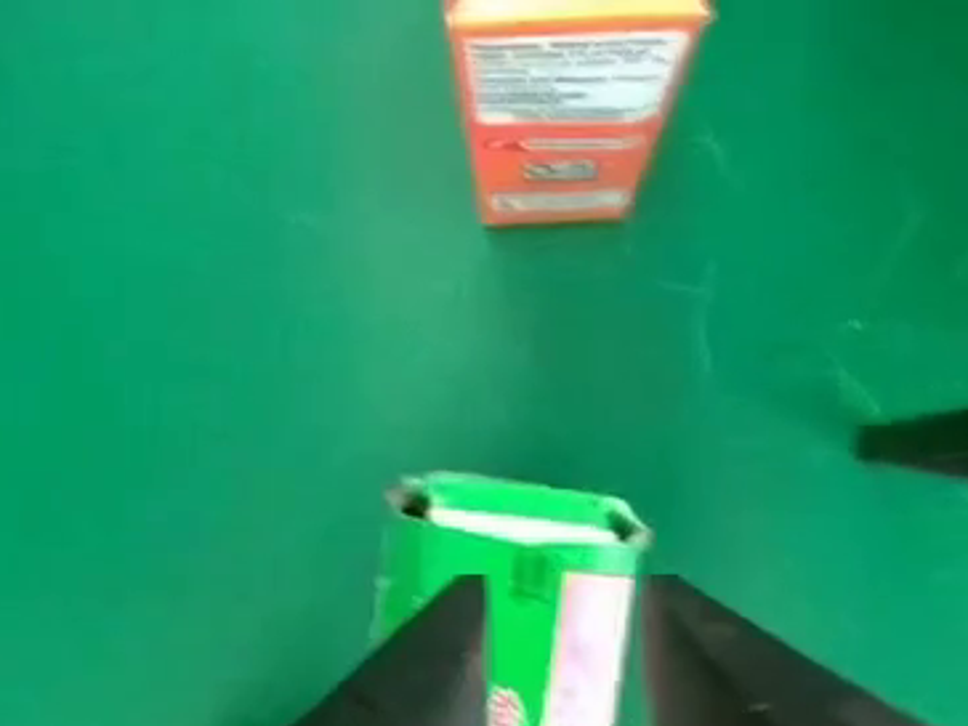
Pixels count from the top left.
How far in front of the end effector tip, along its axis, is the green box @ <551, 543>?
0.017 meters.
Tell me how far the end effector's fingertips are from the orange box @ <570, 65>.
0.101 meters.
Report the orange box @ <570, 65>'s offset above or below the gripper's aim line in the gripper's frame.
0.070 meters up.
